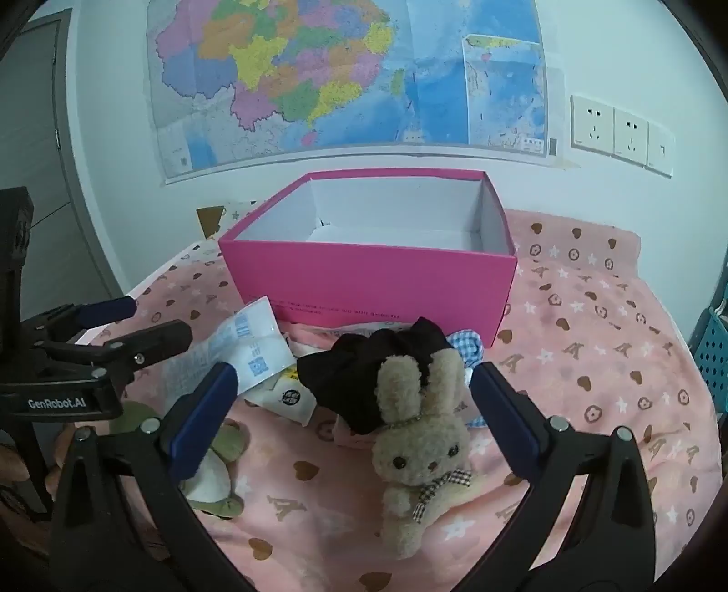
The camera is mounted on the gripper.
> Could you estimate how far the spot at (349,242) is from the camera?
Around 0.428 metres
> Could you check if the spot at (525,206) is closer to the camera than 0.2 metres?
Nope
